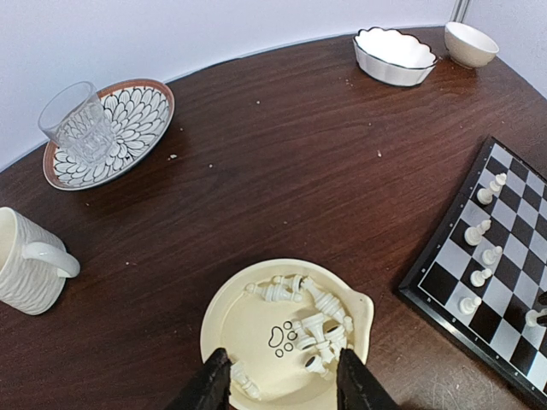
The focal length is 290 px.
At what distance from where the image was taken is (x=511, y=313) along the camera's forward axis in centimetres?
21.0

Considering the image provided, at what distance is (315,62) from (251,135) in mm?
198

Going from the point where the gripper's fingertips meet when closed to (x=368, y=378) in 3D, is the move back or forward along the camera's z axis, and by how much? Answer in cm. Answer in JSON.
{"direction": "back", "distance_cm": 2.3}

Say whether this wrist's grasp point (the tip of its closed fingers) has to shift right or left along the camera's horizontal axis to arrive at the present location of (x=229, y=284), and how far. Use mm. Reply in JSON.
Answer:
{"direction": "left", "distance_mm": 42}

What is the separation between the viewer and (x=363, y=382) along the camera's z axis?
6.9 cm

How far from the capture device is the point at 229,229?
28.5cm

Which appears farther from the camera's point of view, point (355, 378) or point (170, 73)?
point (170, 73)

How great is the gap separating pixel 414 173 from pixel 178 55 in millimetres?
411

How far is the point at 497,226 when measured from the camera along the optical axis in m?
0.257

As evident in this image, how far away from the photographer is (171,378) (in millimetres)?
213

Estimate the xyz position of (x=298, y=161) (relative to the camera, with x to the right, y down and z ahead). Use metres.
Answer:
(0.020, -0.060, 0.325)

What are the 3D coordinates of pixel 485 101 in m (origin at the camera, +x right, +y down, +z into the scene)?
(0.359, -0.197, 0.391)

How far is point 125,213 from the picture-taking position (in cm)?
29.8

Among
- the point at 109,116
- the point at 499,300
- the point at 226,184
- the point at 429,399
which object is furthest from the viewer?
the point at 109,116

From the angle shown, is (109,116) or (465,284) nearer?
(465,284)

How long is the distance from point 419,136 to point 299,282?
257 mm

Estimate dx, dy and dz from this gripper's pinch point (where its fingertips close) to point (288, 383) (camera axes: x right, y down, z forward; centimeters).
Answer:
(0.5, 8.3, 11.0)

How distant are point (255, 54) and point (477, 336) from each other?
514 mm

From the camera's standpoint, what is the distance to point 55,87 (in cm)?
33.9

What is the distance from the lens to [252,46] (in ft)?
1.520

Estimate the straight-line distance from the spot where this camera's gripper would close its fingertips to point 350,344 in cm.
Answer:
14.2

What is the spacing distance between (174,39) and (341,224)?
0.390m

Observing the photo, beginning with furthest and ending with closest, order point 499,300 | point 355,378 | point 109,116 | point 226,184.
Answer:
point 109,116 → point 226,184 → point 499,300 → point 355,378

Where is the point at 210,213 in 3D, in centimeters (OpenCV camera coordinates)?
(-7.4, 0.1, 29.4)

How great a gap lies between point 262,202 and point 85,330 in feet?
0.769

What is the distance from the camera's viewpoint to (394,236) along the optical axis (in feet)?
0.904

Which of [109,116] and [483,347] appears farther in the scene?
[109,116]
